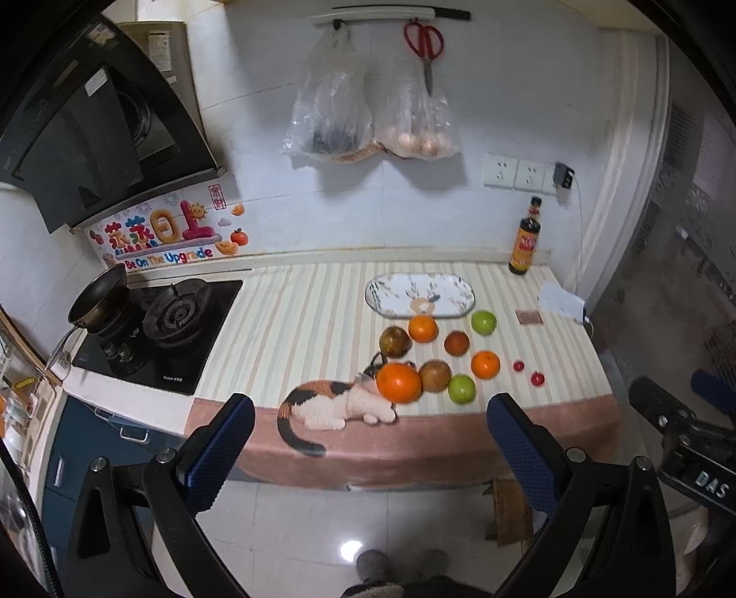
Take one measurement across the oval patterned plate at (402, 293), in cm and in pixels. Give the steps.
Physical size ≈ 27.5 cm
Edge pixels: (365, 295), (474, 295)
Size in pixels = 474 - 365 = 109 px
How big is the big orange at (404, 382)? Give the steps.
Physical size ≈ 8.0 cm
Edge pixels: (376, 382), (421, 382)
Size in pixels = 421 - 376 = 45 px
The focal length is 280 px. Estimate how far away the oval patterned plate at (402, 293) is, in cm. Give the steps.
Distance = focal length * physical size / size in pixels = 280 * 27.5 / 109 = 70.6 cm
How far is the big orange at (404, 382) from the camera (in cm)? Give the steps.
Distance = focal length * physical size / size in pixels = 280 * 8.0 / 45 = 49.8 cm
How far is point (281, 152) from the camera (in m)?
0.58
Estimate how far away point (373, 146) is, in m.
0.54
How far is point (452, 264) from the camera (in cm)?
79.5
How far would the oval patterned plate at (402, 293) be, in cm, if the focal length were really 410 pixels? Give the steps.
Distance = focal length * physical size / size in pixels = 410 * 27.5 / 109 = 103.4 cm
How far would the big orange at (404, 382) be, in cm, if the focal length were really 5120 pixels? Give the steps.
Distance = focal length * physical size / size in pixels = 5120 * 8.0 / 45 = 910.2 cm
